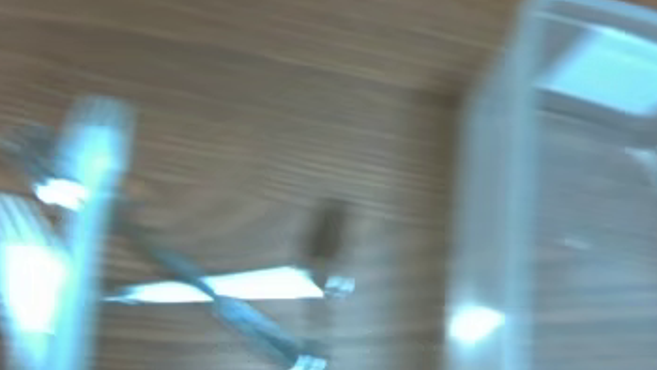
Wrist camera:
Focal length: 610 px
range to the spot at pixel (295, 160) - 35.7cm.
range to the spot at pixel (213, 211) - 33.8cm.
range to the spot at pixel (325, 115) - 37.1cm.
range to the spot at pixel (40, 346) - 29.2cm.
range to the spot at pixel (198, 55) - 36.7cm.
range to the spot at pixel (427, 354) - 33.4cm.
